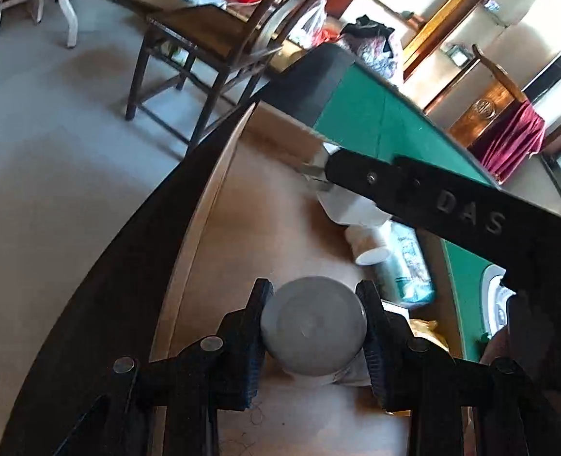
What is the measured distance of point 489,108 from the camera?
99.6cm

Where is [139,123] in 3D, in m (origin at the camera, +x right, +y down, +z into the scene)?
(-0.640, -0.454, 1.166)

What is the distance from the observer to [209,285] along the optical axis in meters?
0.161

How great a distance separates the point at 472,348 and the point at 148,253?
31.8cm

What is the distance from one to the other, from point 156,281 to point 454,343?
0.222 meters

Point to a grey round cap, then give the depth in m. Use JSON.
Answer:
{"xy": [314, 321], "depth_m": 0.091}

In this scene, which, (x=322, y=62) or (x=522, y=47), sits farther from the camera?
(x=522, y=47)

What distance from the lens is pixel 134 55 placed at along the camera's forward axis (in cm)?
136.5

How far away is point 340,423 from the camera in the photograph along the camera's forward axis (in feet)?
0.491

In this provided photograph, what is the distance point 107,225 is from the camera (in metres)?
0.907

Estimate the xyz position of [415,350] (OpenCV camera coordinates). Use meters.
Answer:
(0.037, 0.035, 0.074)

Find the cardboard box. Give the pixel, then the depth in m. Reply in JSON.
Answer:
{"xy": [268, 435], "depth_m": 0.130}

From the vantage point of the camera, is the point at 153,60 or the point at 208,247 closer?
the point at 208,247

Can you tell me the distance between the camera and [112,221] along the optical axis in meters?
0.921

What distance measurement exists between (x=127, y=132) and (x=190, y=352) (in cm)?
129.5

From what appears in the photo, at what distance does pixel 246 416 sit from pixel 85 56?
6.016ft

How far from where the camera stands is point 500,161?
1.038 metres

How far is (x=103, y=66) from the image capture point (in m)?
1.216

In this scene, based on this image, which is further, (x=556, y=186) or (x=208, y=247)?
(x=556, y=186)
